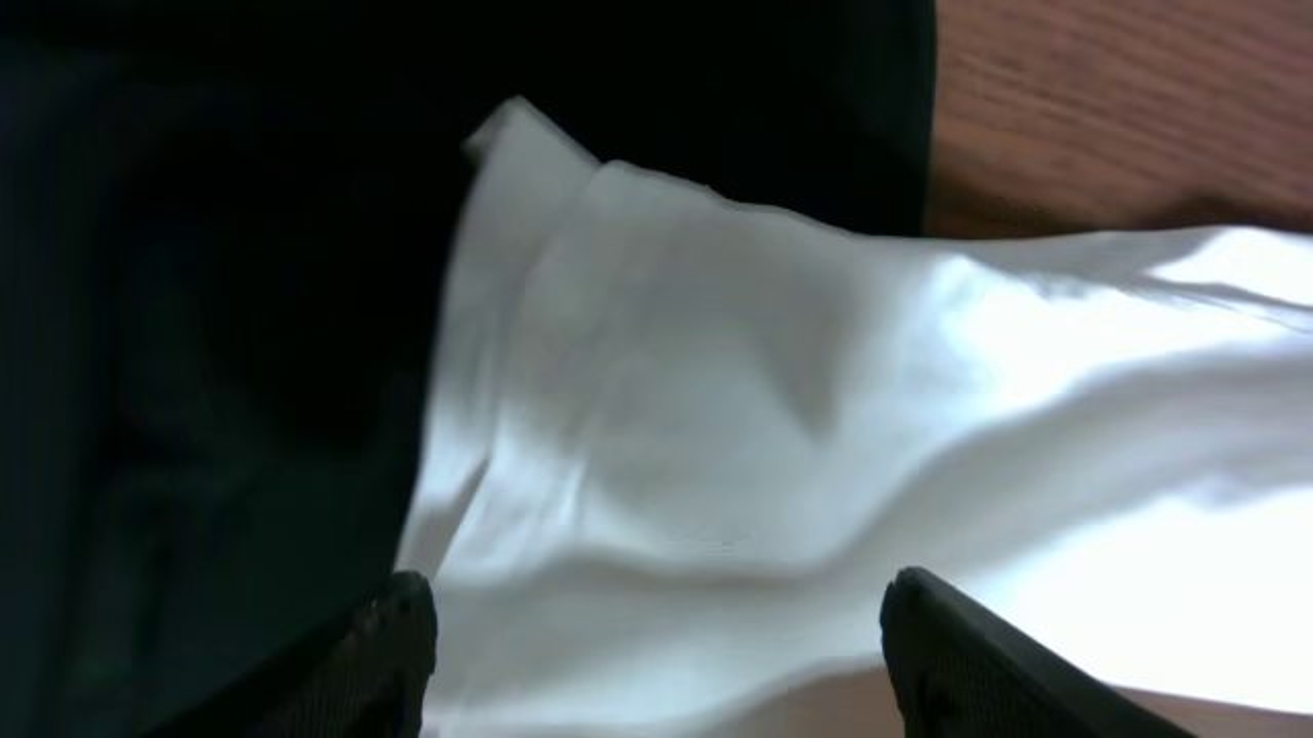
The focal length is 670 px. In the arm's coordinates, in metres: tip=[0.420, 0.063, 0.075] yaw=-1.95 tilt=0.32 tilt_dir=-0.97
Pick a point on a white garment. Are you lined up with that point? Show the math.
White garment: pixel (772, 406)
Going straight down, the gripper lands at: (604, 451)
Error right in the picture: about 0.043 m
Error up in the picture: about 0.010 m
Picture right, in the arm's axes = (cos(yaw), sin(yaw)) = (cos(-1.95), sin(-1.95)) = (-0.370, -0.929)
Picture up, in the arm's axes = (-sin(yaw), cos(yaw)) = (0.929, -0.370)
Move = error right * picture right + error up * picture up = 0.043 * (-0.370, -0.929) + 0.010 * (0.929, -0.370) = (-0.007, -0.044) m
Goal = tip + move = (0.420, 0.063) + (-0.007, -0.044) = (0.413, 0.019) m
Distance to move = sqrt((-0.007)^2 + (-0.044)^2) = 0.045 m
Lined up (within 0.02 m)? 0.045 >= 0.02, so no
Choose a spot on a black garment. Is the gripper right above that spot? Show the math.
Black garment: pixel (171, 314)
Going straight down, the gripper lands at: (604, 451)
Error right in the picture: about -0.088 m
Error up in the picture: about 0.036 m
Picture right, in the arm's axes = (cos(yaw), sin(yaw)) = (cos(-1.95), sin(-1.95)) = (-0.370, -0.929)
Picture up, in the arm's axes = (-sin(yaw), cos(yaw)) = (0.929, -0.370)
Move = error right * picture right + error up * picture up = -0.088 * (-0.370, -0.929) + 0.036 * (0.929, -0.370) = (0.066, 0.068) m
Goal = tip + move = (0.420, 0.063) + (0.066, 0.068) = (0.486, 0.131) m
Distance to move = sqrt(0.066^2 + 0.068^2) = 0.095 m
Lined up (within 0.02 m)? 0.095 >= 0.02, so no
